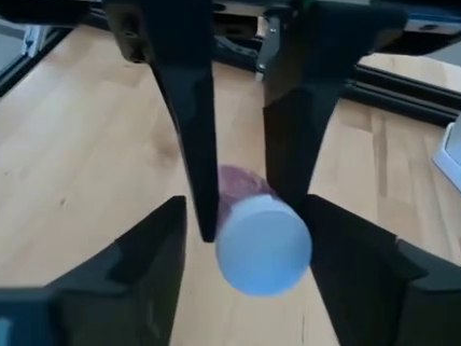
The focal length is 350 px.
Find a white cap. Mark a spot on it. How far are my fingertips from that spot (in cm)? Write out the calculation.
Where the fingertips would meet: at (250, 212), depth ≈ 10.9 cm
White cap: at (263, 238), depth ≈ 9.4 cm
Ahead = object depth - fingertip depth = 9.4 - 10.9 = -1.5 cm
Right of the fingertips ≈ 0.2 cm
Down from the fingertips ≈ 0.5 cm
Straight-line distance = √(ahead² + right² + down²) = √((-1.5)² + 0.2² + 0.5²) = 1.6 cm
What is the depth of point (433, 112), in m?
0.512
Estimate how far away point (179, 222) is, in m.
0.086
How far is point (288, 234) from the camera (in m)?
0.095
